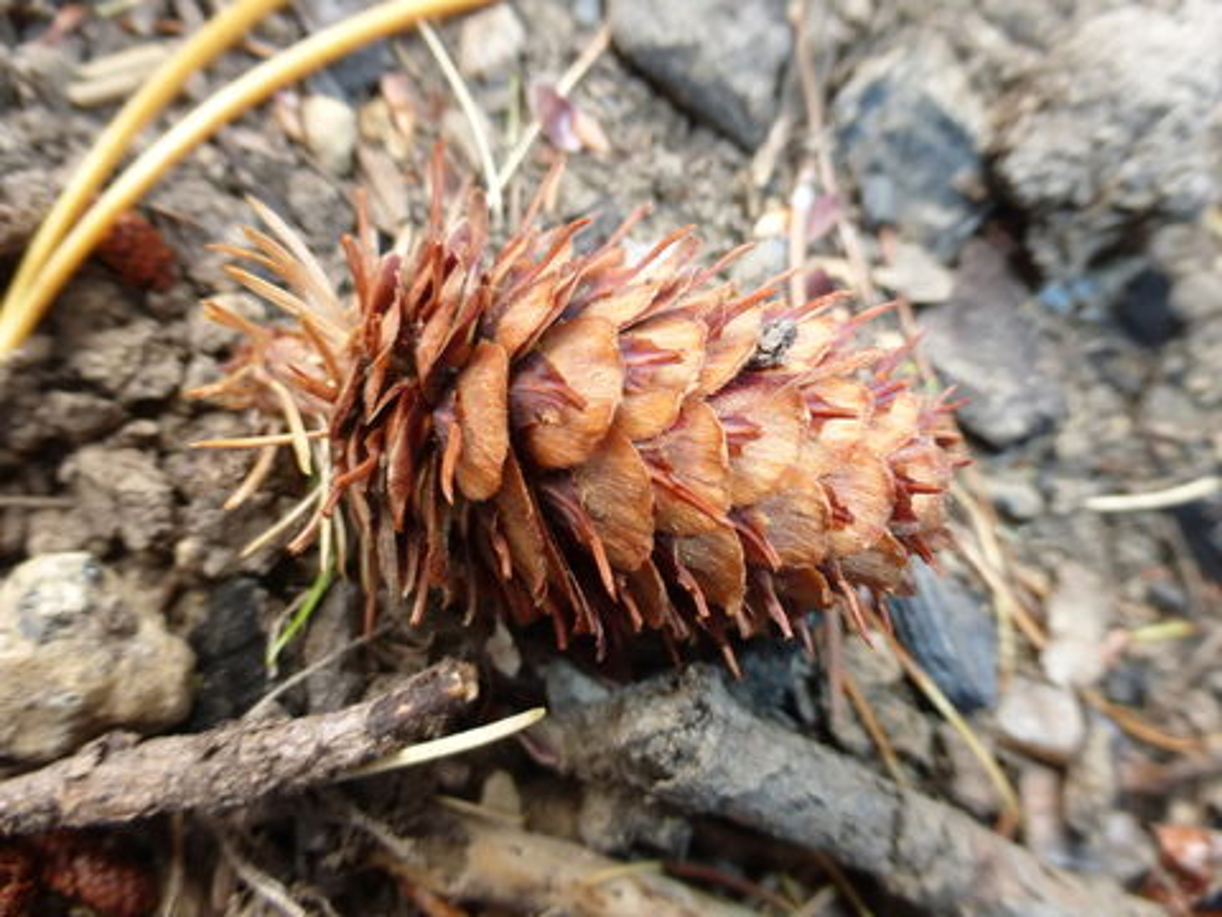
<question>real length of the dark stone at 915,143? Tell me briefly.</question>
<answer>Around 1 inch, longest side.</answer>
<question>How long does the pine needle at 961,729 measure from end to end? Answer in a sentence.</question>
<answer>I'd say 1 inch.</answer>
<question>Between the two, the pine cone at 594,429 and the dry grass blade at 451,745, which is the larger? Answer in a sentence.</question>
<answer>It'd be the pine cone.</answer>
<question>With the gripper opened to 0.6 inches, will the pine cone at 594,429 fit between the fingers?</question>
<answer>no</answer>
<question>How far is the thin stick at 469,115 from me, looking through this camera? Tell me briefly.</question>
<answer>Roughly 4 inches from the viewpoint.</answer>
<question>camera to the small pebble at 1078,627 distance pls
Tell me briefly.</question>
<answer>5 inches, roughly.</answer>
